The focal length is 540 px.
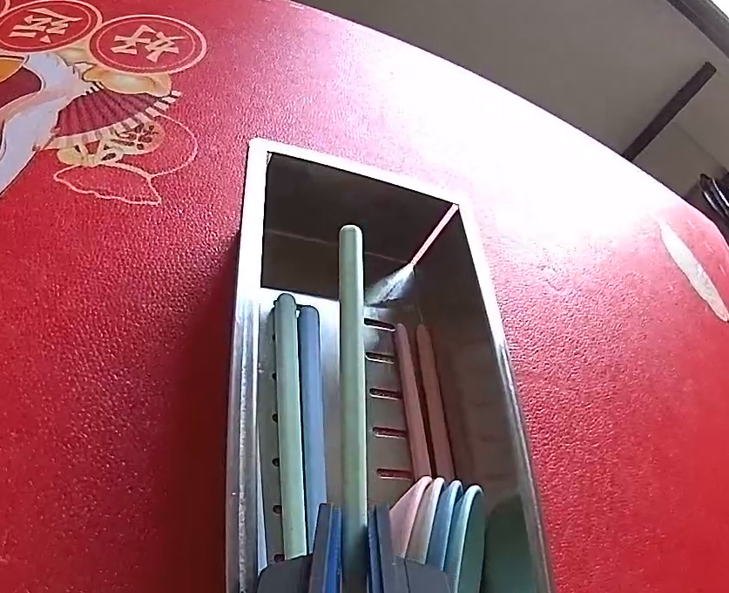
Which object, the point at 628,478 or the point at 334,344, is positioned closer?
the point at 334,344

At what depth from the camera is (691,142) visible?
1231 mm

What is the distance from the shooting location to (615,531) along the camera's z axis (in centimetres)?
20.9

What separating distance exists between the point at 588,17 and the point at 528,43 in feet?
0.518

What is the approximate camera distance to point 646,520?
8.73 inches

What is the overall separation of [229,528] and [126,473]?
0.053 meters

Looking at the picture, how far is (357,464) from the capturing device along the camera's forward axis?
124mm

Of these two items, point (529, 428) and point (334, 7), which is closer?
point (529, 428)

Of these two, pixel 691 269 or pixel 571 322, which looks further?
pixel 691 269

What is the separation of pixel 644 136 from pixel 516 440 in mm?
1365

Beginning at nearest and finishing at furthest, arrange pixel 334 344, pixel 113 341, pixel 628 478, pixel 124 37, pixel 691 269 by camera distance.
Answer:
pixel 113 341, pixel 334 344, pixel 628 478, pixel 124 37, pixel 691 269

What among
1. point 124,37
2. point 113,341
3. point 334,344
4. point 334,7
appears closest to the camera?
point 113,341

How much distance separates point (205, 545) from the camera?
0.460 ft

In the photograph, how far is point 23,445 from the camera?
0.133 m

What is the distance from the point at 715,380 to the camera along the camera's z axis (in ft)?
1.090

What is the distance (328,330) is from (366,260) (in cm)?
4.6

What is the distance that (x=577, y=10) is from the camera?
1.010 metres

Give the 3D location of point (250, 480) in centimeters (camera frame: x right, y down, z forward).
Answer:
(-2.7, 4.3, 11.9)

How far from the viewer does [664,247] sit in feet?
1.364

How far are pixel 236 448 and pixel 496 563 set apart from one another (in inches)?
3.62

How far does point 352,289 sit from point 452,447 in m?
0.076

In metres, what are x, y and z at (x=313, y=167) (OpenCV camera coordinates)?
(-0.019, -0.050, 0.203)

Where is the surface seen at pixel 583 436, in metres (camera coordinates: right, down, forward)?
(0.105, 0.064, 0.235)
